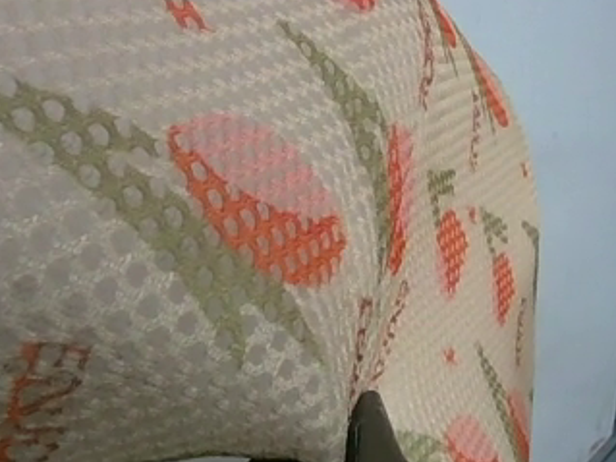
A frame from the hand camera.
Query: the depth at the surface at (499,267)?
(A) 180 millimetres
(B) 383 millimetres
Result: (A) 180 millimetres
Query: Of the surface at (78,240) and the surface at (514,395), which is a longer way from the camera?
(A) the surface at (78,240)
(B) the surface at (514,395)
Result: (B) the surface at (514,395)
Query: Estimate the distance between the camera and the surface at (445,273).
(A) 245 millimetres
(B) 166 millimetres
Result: (B) 166 millimetres
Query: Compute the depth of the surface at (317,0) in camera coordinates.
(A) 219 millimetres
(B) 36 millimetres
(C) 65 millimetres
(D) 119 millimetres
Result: (D) 119 millimetres
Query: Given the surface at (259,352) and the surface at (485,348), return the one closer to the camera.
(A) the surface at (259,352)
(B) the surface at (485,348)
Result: (A) the surface at (259,352)
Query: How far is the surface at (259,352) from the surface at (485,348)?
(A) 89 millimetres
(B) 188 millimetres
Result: (A) 89 millimetres
